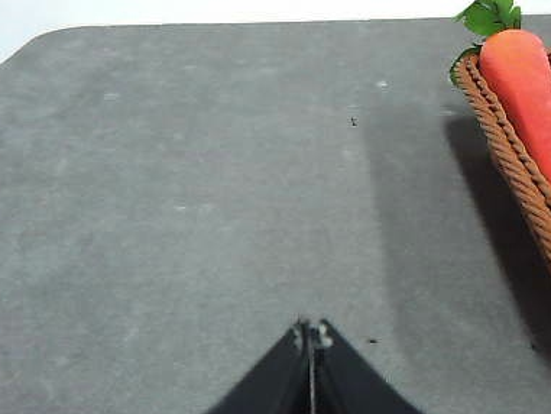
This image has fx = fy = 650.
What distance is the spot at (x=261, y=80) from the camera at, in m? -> Roughly 0.601 m.
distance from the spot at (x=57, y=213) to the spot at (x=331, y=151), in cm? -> Roughly 18.8 cm.
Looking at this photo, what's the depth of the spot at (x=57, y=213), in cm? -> Roughly 41.5 cm.
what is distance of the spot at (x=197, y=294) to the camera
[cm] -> Roughly 33.7 cm.
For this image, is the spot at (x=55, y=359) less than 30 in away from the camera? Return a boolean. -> True
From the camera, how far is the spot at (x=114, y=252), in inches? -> Roughly 14.7 in.
